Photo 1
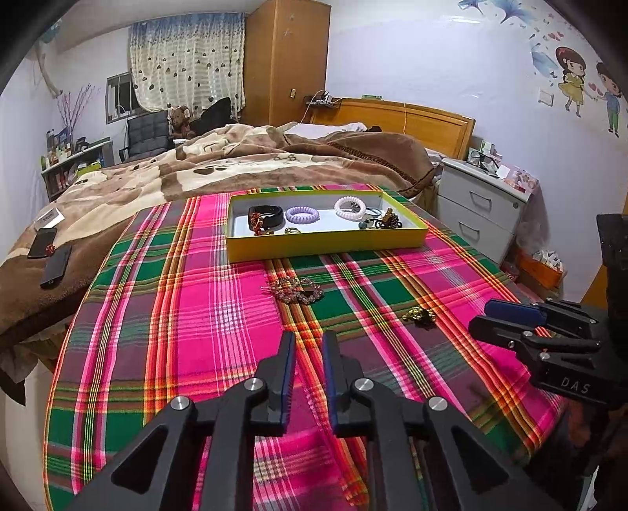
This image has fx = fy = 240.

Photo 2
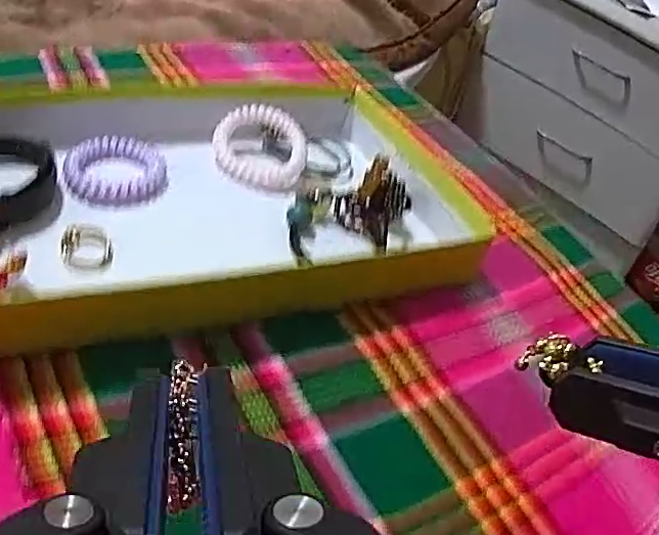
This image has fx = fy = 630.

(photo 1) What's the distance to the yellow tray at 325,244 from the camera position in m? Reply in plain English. The yellow tray at 325,244 sits about 0.296 m away.
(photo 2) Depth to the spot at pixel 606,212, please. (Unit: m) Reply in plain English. The depth is 0.954 m.
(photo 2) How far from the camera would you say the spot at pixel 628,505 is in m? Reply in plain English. It's about 0.247 m away.
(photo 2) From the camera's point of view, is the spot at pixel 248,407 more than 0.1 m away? Yes
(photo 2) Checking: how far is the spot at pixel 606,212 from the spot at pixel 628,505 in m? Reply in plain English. That's roughly 0.796 m.
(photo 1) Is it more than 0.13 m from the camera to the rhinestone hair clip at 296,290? Yes
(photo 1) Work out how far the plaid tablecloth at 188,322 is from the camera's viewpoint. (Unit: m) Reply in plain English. It's 0.203 m away.
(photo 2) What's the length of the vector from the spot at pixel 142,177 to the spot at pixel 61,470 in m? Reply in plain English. Straight line: 0.166 m.
